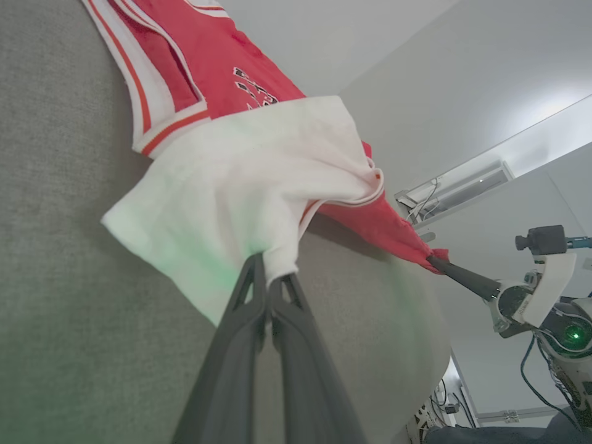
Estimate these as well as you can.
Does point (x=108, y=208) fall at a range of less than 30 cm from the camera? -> yes
